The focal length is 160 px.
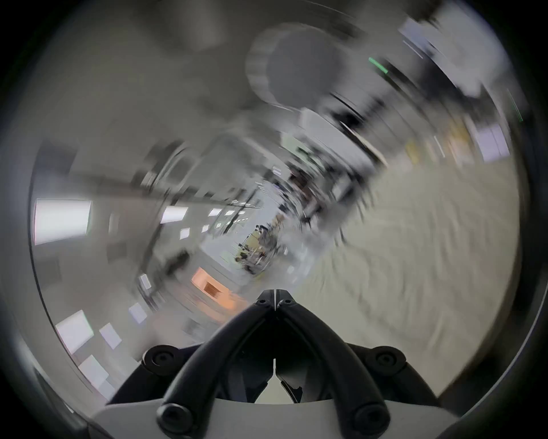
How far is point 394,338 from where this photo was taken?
0.284 meters

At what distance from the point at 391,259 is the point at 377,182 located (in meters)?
0.670

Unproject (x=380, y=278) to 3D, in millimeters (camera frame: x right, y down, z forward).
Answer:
(393, 217, 496)

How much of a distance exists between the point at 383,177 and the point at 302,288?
3.176 ft

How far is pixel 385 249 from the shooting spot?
1.836 ft

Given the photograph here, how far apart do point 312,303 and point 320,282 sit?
0.468ft

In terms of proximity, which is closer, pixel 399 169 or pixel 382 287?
pixel 382 287

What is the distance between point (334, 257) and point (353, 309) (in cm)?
44.5

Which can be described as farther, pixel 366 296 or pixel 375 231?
pixel 375 231

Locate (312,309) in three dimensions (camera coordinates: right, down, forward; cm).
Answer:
(21.2, 49.6, 80.4)

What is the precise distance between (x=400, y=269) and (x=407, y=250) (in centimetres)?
7.5

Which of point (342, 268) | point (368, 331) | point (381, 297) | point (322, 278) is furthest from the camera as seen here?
point (322, 278)

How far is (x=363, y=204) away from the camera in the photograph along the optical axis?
988mm

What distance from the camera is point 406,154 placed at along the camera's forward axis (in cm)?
73.9

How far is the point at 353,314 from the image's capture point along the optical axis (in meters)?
0.505

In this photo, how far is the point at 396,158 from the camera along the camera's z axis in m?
0.839

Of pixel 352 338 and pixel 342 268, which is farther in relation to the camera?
pixel 342 268

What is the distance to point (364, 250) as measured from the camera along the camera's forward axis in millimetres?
702

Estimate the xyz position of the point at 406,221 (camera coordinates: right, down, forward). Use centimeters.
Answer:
(53.5, 0.7, 51.7)

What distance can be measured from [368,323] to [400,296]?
140 millimetres

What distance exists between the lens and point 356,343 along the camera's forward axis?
39.5 centimetres

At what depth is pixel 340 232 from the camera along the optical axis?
3.581 ft

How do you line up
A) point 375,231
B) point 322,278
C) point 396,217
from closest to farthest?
1. point 396,217
2. point 375,231
3. point 322,278
